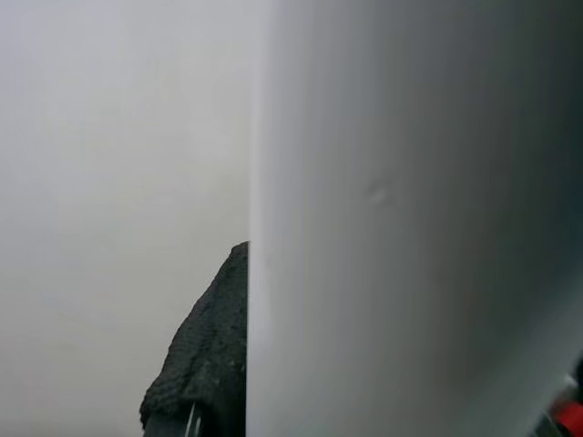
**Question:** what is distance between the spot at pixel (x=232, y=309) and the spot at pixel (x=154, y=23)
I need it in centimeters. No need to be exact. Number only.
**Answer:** 22

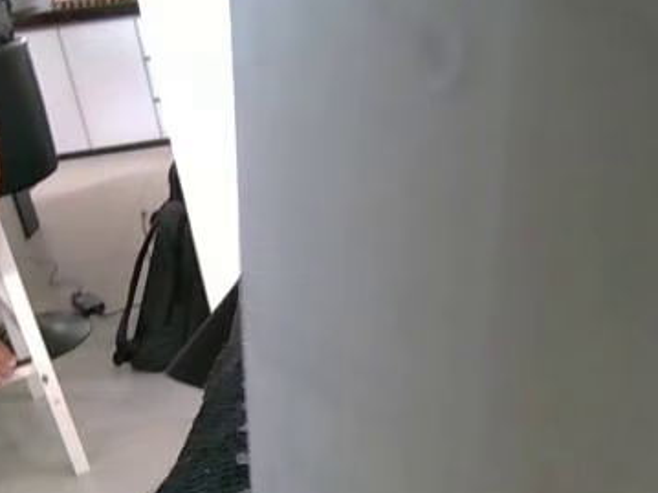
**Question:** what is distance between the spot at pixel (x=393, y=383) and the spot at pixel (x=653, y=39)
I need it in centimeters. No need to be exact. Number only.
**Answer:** 3

